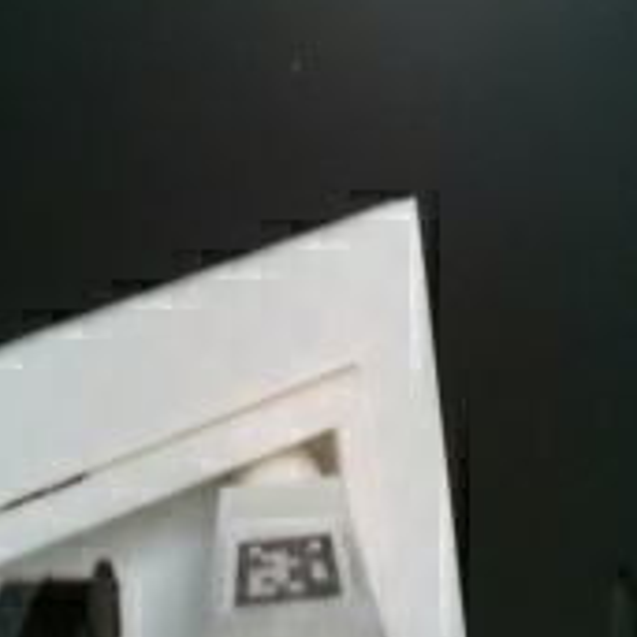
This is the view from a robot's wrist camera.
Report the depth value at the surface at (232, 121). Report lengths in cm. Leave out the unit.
17.0
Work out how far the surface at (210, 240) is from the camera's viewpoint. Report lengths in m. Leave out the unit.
0.171
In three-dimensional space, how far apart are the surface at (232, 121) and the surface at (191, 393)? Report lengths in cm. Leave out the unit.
5.0
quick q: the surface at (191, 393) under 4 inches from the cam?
no
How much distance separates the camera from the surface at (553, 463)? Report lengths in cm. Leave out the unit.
18.6
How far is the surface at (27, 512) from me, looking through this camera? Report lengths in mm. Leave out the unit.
140
